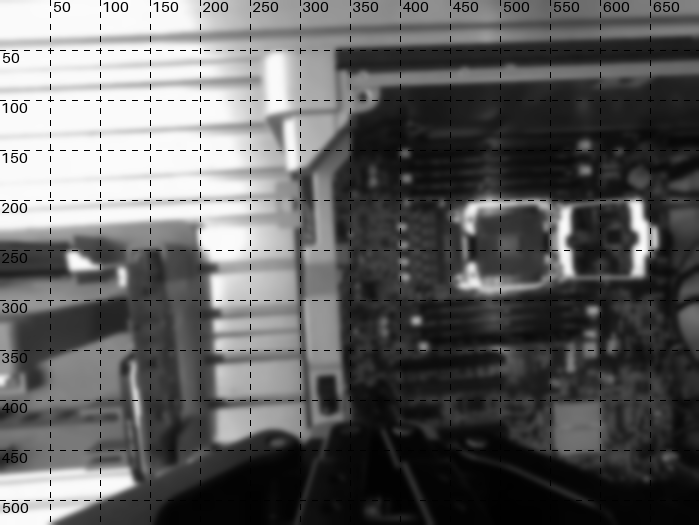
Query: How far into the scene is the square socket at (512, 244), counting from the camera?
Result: Approx. 0.359 m
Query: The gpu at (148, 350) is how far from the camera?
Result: Approx. 0.308 m
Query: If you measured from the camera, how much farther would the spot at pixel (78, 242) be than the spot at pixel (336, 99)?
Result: Approx. 0.124 m
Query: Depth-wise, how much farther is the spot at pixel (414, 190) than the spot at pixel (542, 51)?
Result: Approx. 0.144 m
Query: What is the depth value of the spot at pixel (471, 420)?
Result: Approx. 0.365 m
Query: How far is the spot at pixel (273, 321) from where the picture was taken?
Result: Approx. 0.375 m
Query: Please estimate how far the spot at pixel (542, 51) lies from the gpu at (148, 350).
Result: Approx. 0.307 m
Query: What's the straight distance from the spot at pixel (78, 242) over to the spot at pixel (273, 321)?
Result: Approx. 0.165 m
